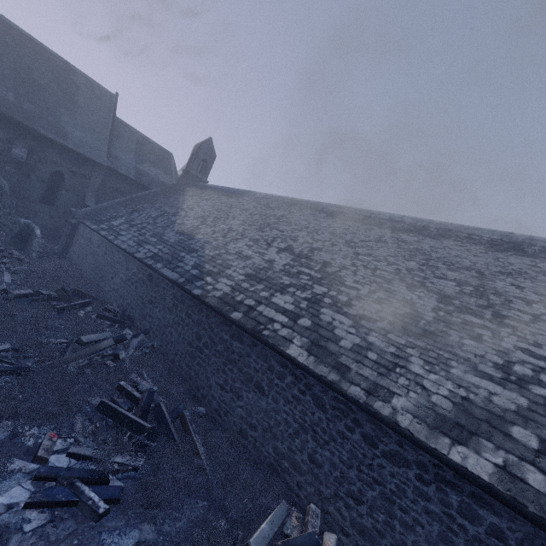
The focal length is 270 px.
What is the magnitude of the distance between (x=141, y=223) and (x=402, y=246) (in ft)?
45.6

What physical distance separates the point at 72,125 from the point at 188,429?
906 inches

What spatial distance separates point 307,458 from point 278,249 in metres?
7.17

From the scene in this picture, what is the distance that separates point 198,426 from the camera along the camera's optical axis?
6707mm

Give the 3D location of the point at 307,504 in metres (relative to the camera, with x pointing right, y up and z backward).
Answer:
(0.69, -4.66, -5.49)

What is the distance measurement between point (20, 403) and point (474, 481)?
26.3 ft

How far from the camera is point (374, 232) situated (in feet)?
38.1

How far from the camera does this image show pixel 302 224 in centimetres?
1305

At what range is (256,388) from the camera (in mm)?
6887

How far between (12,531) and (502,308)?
1012cm

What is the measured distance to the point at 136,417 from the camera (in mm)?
5941

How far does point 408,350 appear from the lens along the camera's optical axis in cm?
611

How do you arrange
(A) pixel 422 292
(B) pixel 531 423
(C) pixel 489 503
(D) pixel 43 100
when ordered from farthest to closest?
(D) pixel 43 100 > (A) pixel 422 292 > (B) pixel 531 423 > (C) pixel 489 503

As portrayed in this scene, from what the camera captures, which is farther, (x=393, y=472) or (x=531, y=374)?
(x=531, y=374)

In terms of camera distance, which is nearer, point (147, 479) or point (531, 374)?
point (147, 479)

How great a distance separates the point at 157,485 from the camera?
482 cm

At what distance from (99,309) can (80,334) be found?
2.92 meters

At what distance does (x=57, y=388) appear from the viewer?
609cm

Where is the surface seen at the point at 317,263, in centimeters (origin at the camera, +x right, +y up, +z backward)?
(160, 35, -978)

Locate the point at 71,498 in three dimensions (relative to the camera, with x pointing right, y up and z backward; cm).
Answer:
(-304, -340, -412)

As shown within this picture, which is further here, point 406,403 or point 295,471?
point 295,471

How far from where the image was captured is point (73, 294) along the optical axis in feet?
36.1

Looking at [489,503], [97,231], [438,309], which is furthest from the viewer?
[97,231]
